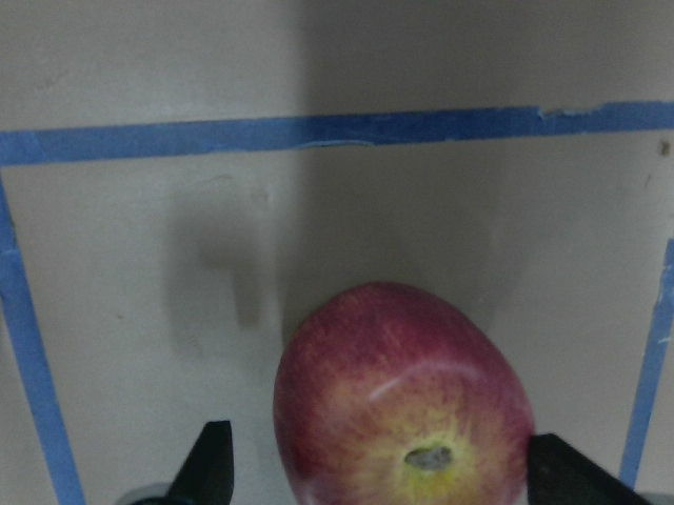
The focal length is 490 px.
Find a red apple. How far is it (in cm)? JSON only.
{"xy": [401, 409], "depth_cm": 13.0}
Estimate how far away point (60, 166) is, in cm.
14.9
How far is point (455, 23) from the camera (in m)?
0.150
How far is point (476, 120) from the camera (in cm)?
16.1
